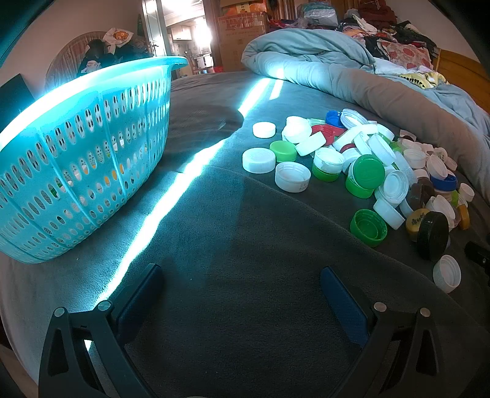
**Could you tell me the width of the white cap near (257, 160)?**
3.0 cm

**I need to know which is nearer the camera, the green cap near (284, 151) or the light blue perforated basket near (82, 174).**
the light blue perforated basket

**What's the z-distance of the white cap near (257, 160) from the camera?**
16.1 cm

